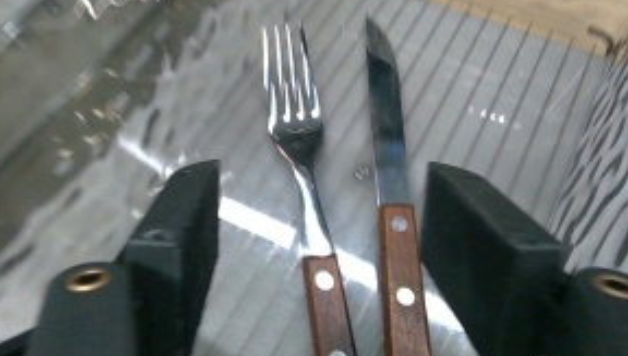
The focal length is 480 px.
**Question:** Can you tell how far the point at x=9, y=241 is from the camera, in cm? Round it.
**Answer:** Approx. 18 cm

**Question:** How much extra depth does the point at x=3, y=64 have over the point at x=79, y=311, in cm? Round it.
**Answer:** Approx. 9 cm

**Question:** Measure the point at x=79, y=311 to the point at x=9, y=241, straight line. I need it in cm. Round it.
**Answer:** Approx. 16 cm

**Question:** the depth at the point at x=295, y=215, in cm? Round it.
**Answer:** Approx. 20 cm

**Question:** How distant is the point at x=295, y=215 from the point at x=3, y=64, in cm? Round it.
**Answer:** Approx. 12 cm

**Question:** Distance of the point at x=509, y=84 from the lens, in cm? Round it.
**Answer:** Approx. 23 cm

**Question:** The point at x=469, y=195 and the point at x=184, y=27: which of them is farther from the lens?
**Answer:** The point at x=184, y=27

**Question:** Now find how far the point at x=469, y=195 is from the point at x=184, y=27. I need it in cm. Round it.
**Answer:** Approx. 19 cm

